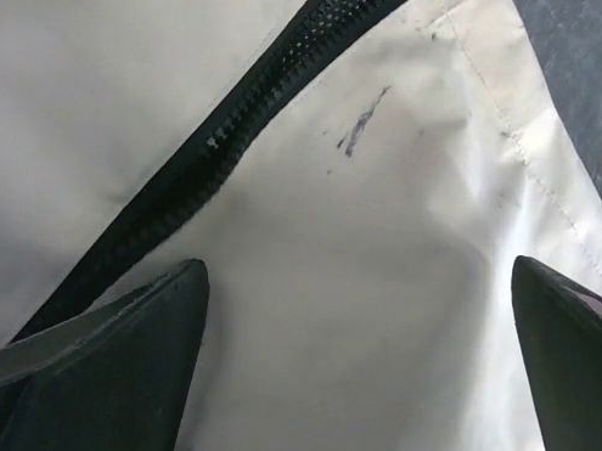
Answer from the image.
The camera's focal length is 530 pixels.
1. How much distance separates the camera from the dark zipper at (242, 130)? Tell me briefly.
From the lens, the dark zipper at (242, 130) is about 0.147 m away.
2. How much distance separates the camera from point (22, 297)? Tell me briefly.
From the lens, point (22, 297) is about 0.130 m away.
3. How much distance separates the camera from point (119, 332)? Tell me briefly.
From the lens, point (119, 332) is about 0.100 m away.
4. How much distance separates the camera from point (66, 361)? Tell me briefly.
From the lens, point (66, 361) is about 0.085 m away.
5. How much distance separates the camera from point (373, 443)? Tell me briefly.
From the lens, point (373, 443) is about 0.135 m away.
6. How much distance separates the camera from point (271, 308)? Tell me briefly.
From the lens, point (271, 308) is about 0.143 m away.
